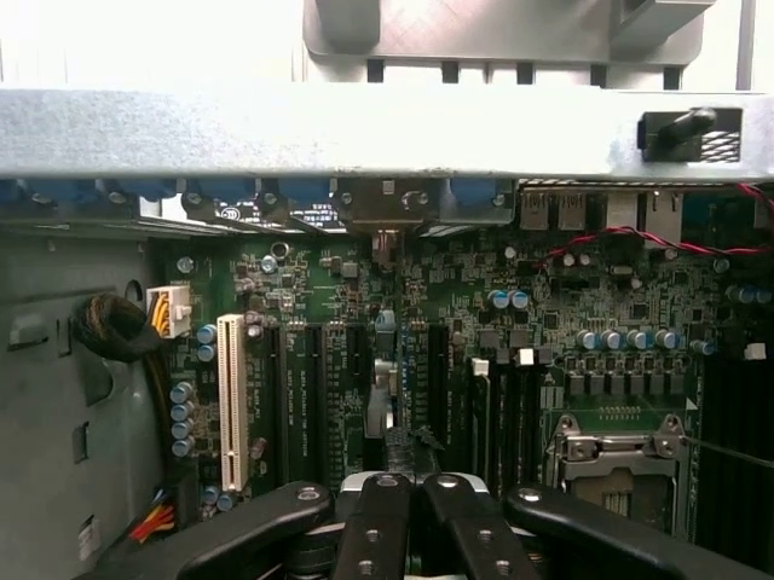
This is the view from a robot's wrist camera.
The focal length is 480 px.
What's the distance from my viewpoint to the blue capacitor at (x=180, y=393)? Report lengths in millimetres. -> 235 millimetres
